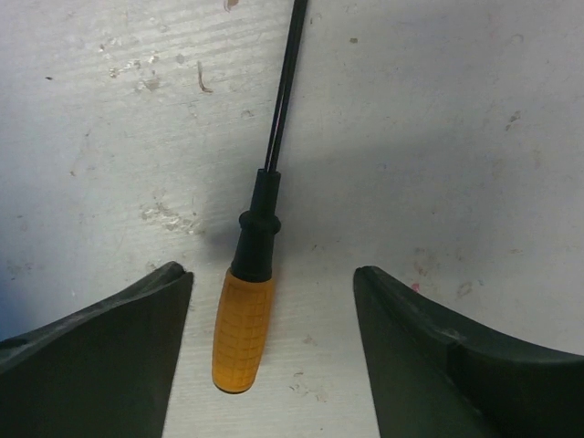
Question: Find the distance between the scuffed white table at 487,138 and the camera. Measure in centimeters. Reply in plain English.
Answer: Around 14.4 centimeters.

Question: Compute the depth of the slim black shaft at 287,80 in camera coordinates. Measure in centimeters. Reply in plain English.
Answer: It's 13.6 centimeters away.

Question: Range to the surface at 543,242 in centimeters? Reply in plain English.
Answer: 15.9 centimeters from the camera.

